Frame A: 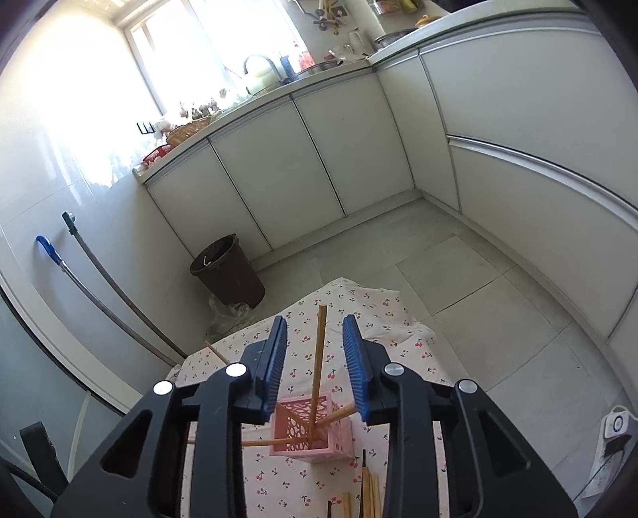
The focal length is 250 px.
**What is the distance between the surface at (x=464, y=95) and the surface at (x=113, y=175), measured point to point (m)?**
1.284

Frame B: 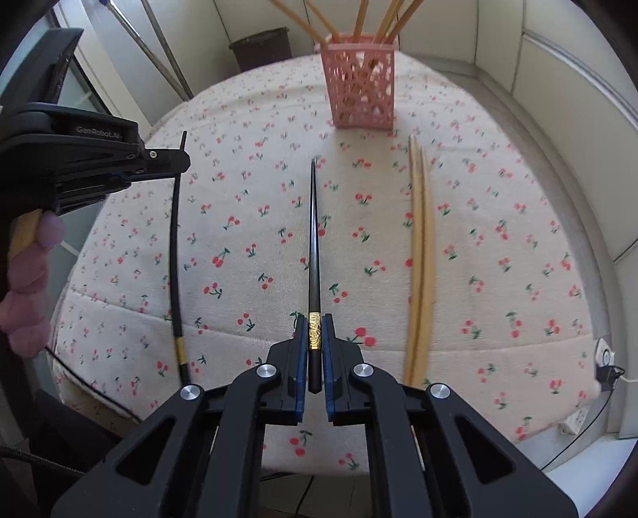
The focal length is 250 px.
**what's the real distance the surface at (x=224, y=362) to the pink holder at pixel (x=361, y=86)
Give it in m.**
0.266

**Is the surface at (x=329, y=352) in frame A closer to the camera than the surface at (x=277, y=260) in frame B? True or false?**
false

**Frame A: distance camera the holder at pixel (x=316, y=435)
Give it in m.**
0.246

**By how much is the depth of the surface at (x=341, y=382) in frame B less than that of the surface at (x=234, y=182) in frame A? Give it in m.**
0.946

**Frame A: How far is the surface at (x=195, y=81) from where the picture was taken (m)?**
1.182

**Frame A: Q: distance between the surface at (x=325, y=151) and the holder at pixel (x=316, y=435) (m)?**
1.034

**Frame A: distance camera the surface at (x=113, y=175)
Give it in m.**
0.723

